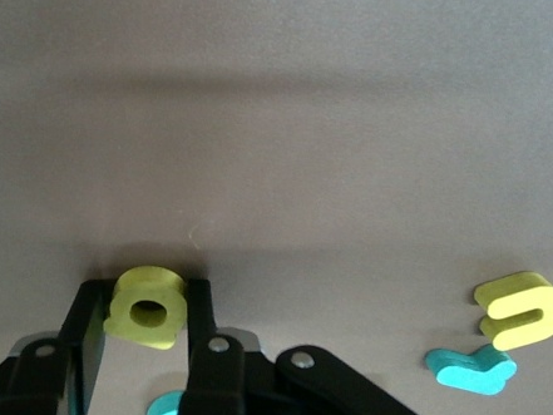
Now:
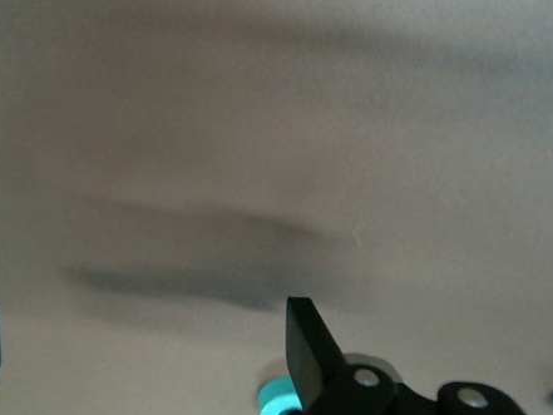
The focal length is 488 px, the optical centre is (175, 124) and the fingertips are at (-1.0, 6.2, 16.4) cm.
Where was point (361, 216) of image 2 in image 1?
[193, 218]
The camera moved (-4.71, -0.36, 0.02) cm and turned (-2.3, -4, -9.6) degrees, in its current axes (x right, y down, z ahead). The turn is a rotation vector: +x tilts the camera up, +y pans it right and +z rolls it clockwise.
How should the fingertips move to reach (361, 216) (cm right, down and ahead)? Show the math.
Match in image 1: (193, 218)
Lens distortion: small
Without the rotation = (193, 218) rotated by (2.3, 4, 9.6) degrees = (213, 203)
Shift in x = 213 − 361 = -148 px
Pixels from centre = 213 − 175 = 38 px
Depth = (focal length × move right − pixels from centre × move ahead) / shift = (488 × (-4.71) − 38 × 0.02) / (-148) = (-2298.48 − 0.76) / (-148) = -2299.24 / (-148) = 15.5 cm
Right of the camera = (x − centre x) × depth / focal length = (361 − 175) × 15.5 / 488 = 5.9 cm
Down from the camera = (y − centre y) × depth / focal length = (216 − 124) × 15.5 / 488 = 2.9 cm
Offset = (right, down, depth) − fingertips = (5.9, 2.9, 15.5) − (-1.0, 6.2, 16.4) = (6.9, -3.3, -0.9) cm
Is that point where the fingertips would close? no
